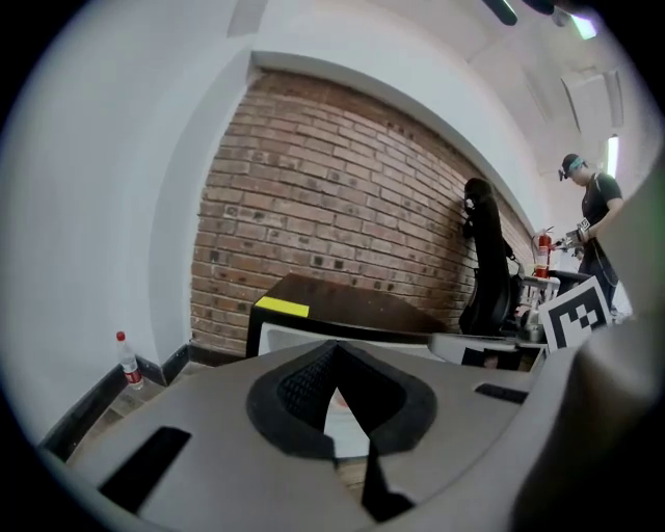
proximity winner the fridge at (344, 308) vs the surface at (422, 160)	The fridge at (344, 308)
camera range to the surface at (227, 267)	525 millimeters
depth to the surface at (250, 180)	515 millimeters
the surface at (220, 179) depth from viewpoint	483 millimeters
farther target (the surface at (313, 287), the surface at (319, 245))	The surface at (319, 245)
